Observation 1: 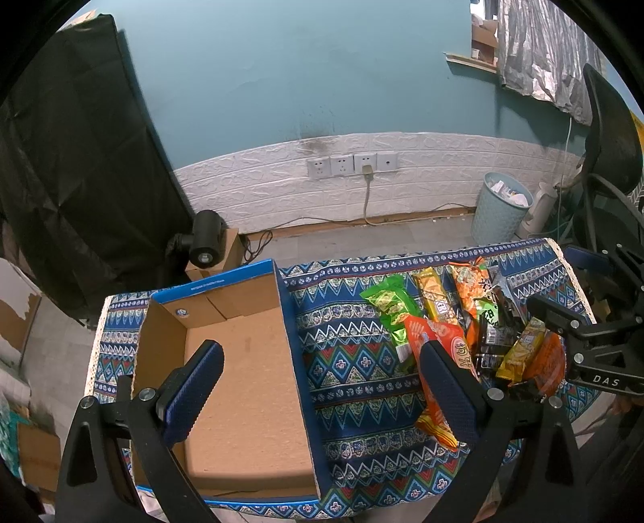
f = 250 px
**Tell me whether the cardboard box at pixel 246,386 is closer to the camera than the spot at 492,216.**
Yes.

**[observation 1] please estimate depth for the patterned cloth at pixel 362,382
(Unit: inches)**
12.3 inches.

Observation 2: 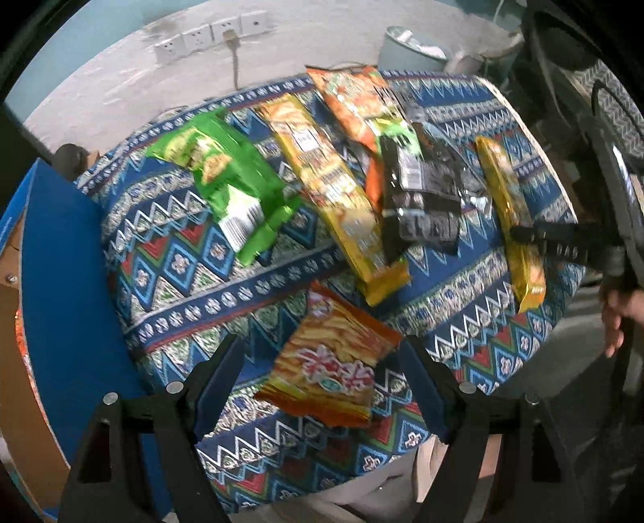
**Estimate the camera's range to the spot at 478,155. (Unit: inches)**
10.3 inches.

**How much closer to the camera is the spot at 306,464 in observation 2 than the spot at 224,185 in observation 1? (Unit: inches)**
28.4 inches.

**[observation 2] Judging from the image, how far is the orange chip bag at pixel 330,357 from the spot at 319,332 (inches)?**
0.6 inches.

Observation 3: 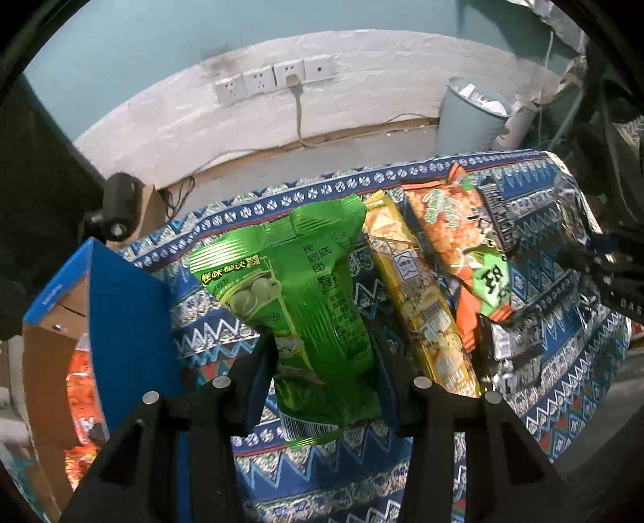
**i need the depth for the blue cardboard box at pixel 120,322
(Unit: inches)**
5.6 inches.

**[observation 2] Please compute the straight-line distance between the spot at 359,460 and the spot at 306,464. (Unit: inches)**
1.6 inches.

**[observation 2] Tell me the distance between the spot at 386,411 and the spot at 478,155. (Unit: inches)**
13.0 inches.

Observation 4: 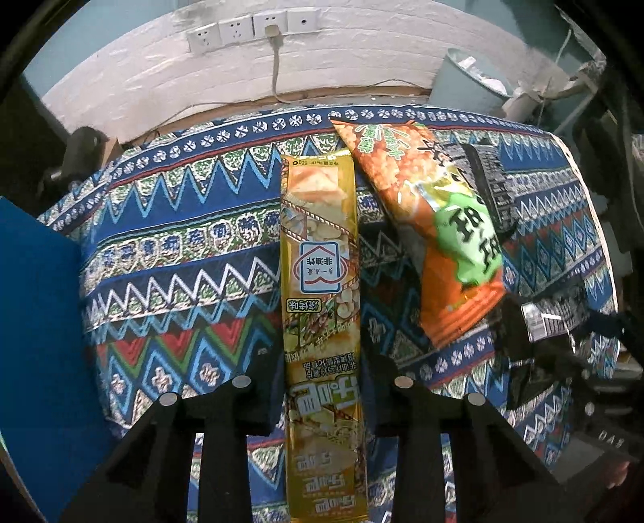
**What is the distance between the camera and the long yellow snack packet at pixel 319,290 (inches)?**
4.2 inches.

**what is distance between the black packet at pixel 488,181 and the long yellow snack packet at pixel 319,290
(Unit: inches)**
6.5 inches.

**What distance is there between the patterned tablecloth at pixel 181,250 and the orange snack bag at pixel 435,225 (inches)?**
6.2 inches.

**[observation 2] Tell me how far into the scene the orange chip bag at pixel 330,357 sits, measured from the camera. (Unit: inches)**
5.1 inches.

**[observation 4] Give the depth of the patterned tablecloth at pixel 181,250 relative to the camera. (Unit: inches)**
5.8 inches.

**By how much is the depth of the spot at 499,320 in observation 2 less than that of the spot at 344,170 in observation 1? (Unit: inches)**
26.4 inches.

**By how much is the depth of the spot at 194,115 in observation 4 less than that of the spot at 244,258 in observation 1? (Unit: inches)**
16.4 inches.

